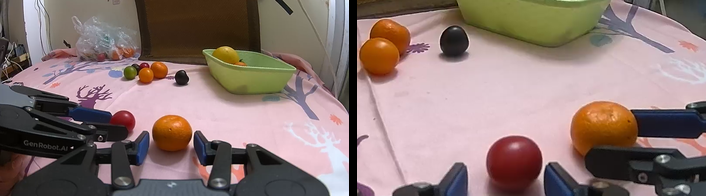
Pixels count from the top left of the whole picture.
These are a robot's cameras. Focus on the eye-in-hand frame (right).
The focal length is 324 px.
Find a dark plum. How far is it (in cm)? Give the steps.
Pixel: (454, 41)
Edge pixels: (454, 25), (454, 58)
Size in the image = 58 - 25 = 33 px
Actual size ≈ 3.0 cm
Distance = focal length * actual size / size in the image = 324 * 3.0 / 33 = 29.5 cm
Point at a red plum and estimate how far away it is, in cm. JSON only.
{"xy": [514, 162], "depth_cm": 14.7}
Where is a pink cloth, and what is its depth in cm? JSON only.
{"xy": [460, 101], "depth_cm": 23.2}
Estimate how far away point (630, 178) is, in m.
0.154
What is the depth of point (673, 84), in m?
0.294
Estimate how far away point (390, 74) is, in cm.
25.5
